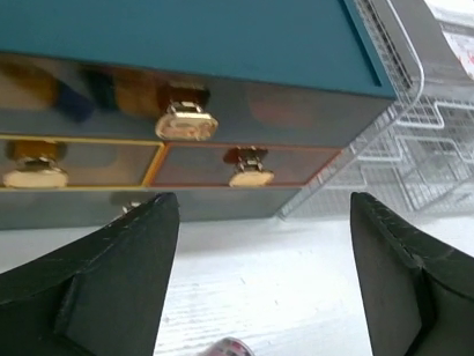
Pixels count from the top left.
Question: Which half of the picture (left or right) would you mask so that the gold drawer handle @ [37, 157] disappears?
Answer: Left.

Question: For an observer opposite the camera and looking at it, does the gold drawer handle @ [37, 157] appear to the left of the drawer chest @ [127, 35]?
Answer: No.

Question: If the image is split into two equal columns numbered 0 and 1 from the right, which holds the drawer chest @ [127, 35], column 0 or column 1?
Answer: Column 1.

